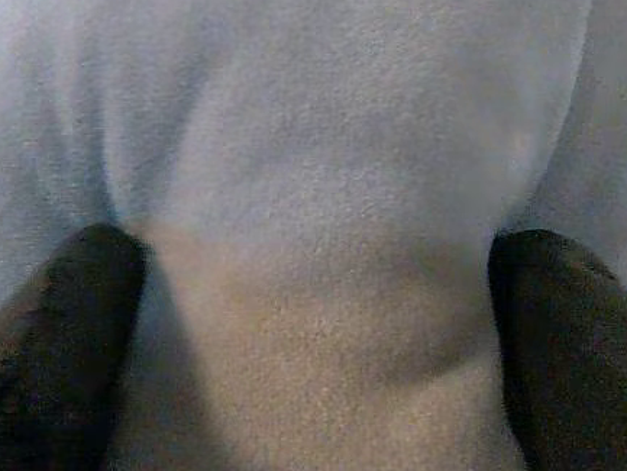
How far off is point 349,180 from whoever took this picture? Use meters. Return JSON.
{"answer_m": 0.079}
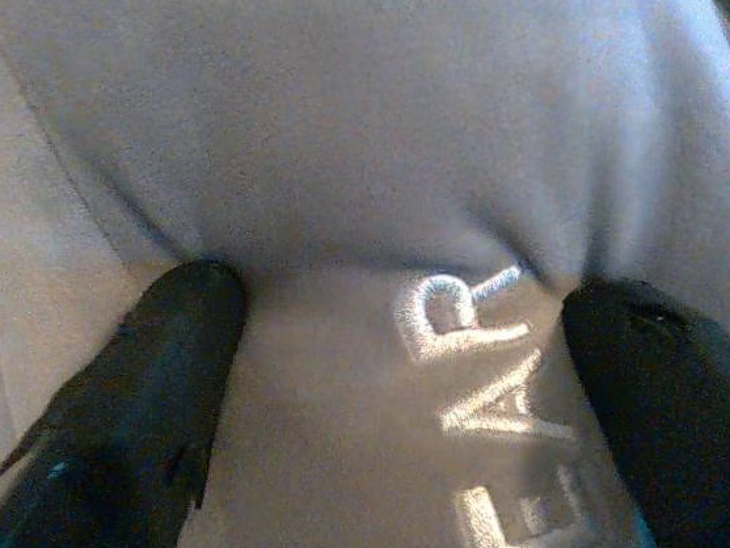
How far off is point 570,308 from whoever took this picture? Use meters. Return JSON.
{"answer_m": 0.098}
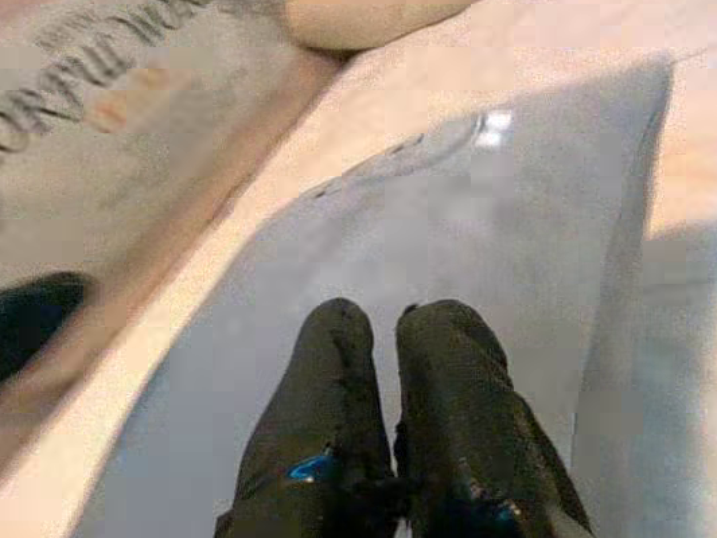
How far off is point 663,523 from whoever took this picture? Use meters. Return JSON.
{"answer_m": 0.221}
